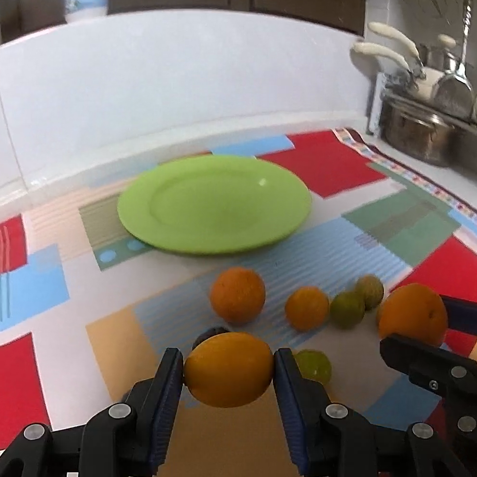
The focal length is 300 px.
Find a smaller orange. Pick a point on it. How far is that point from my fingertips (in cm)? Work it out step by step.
Where the fingertips would meet: at (226, 358), depth: about 13.1 cm
Smaller orange: at (306, 309), depth: about 20.0 cm
Ahead = object depth - fingertip depth = 20.0 - 13.1 = 6.9 cm
Right of the fingertips: about 5.6 cm
Down from the fingertips: about -1.5 cm
Distance = sqrt(ahead^2 + right^2 + down^2) = sqrt(6.9^2 + 5.6^2 + (-1.5)^2) = 9.0 cm
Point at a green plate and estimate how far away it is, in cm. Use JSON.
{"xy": [208, 203], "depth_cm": 33.3}
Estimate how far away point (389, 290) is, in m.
0.24
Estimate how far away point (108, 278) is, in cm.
25.4
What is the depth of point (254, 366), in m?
0.11
